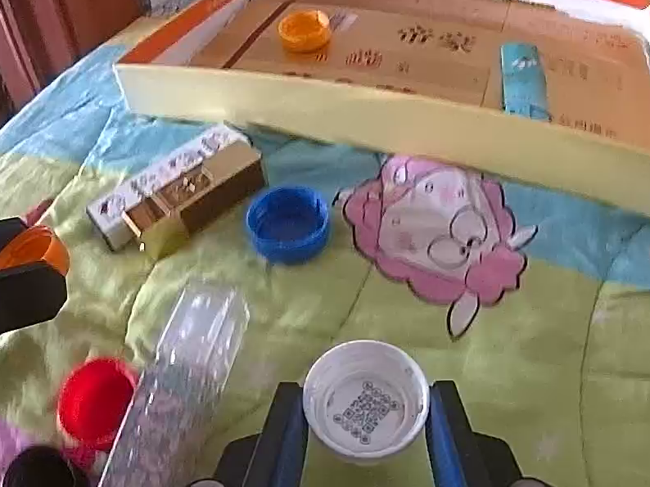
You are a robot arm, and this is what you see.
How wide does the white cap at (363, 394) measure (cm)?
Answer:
2.9 cm
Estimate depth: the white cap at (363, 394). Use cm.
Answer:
11.8 cm
